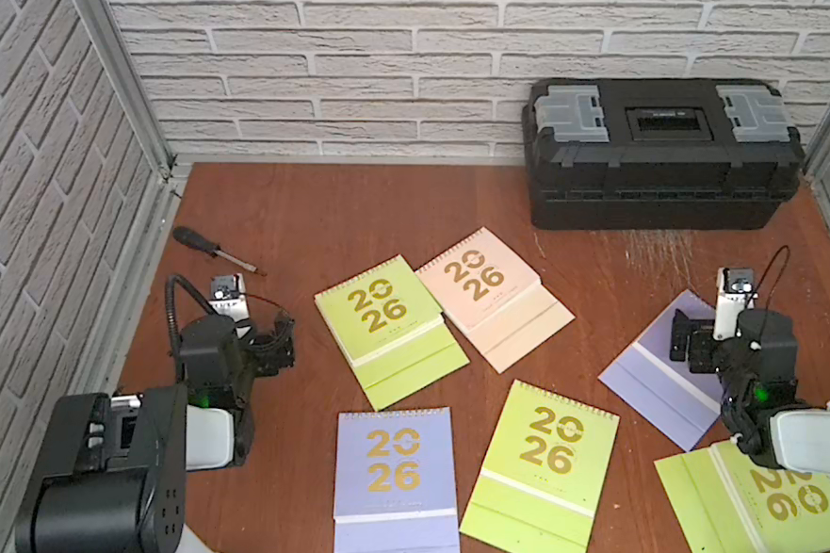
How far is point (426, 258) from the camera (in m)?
1.09
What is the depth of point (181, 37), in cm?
107.8
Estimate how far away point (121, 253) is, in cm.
114.5
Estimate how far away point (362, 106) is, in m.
1.19
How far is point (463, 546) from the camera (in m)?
0.82
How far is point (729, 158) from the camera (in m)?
1.01
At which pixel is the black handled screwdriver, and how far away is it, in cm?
(189, 238), 110.9 cm
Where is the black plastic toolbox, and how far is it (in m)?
(601, 153), 1.014 m
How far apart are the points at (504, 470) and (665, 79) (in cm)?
68.9
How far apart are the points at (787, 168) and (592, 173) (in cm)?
29.0
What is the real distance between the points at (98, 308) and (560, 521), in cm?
76.7
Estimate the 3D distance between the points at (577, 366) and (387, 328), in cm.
27.9
